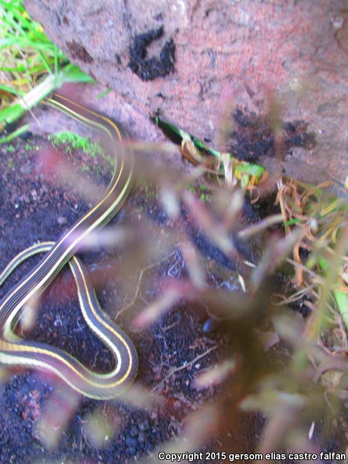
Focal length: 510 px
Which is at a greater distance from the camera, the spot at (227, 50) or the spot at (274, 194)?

The spot at (274, 194)

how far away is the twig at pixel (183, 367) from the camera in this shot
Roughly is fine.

~31 cm

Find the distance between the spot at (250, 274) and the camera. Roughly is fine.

~33 cm

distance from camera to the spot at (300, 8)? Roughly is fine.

~26 cm

